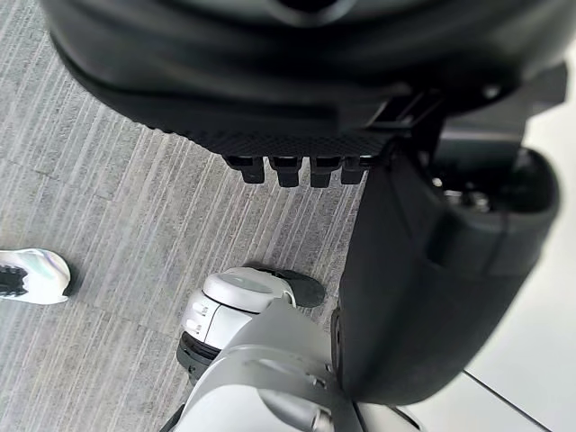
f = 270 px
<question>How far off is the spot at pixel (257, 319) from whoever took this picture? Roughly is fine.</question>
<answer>Maybe 18 cm.</answer>
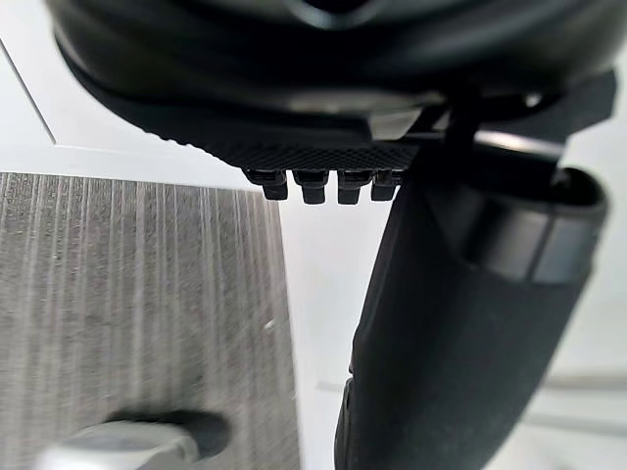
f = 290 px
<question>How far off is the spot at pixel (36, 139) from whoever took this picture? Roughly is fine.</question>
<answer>Maybe 44 cm.</answer>
